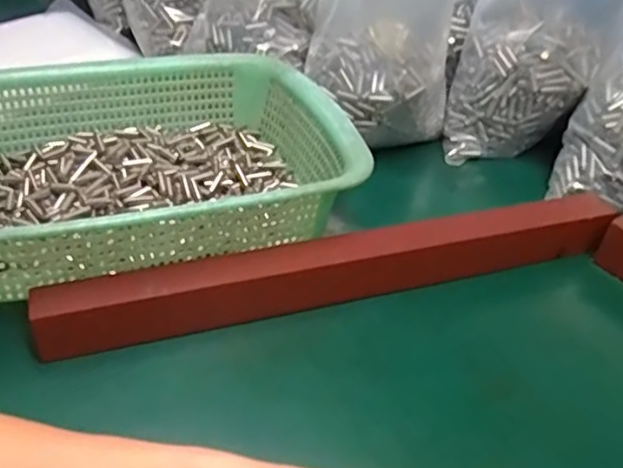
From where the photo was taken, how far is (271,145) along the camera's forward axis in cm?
52.9

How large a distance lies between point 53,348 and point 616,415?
1.507ft

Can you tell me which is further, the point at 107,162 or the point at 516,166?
the point at 516,166

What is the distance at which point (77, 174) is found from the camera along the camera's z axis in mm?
435

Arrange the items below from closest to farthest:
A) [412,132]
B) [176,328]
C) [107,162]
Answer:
[176,328] < [107,162] < [412,132]

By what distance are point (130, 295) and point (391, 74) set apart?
282 mm

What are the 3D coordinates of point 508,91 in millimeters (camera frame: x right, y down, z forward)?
(163, -118, 526)

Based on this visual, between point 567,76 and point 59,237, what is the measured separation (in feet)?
1.34

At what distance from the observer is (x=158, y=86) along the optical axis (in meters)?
0.51

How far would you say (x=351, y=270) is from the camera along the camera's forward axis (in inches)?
15.46

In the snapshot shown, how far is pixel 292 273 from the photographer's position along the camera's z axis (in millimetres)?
376

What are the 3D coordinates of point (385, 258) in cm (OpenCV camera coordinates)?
(4.7, 1.6, 39.9)

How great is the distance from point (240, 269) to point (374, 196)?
0.23m

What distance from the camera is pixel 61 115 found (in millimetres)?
487

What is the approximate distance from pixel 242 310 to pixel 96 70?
246 millimetres

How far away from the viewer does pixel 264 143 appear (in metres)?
0.53

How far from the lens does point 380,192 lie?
0.57 metres

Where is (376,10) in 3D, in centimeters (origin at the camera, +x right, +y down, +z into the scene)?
(5.6, -19.3, 53.7)

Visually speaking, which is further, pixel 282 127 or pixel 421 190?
pixel 421 190

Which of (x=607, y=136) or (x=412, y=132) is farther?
(x=412, y=132)

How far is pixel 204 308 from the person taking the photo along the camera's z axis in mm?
368

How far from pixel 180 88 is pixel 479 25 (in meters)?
0.27

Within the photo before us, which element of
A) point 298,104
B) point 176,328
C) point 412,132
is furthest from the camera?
point 412,132
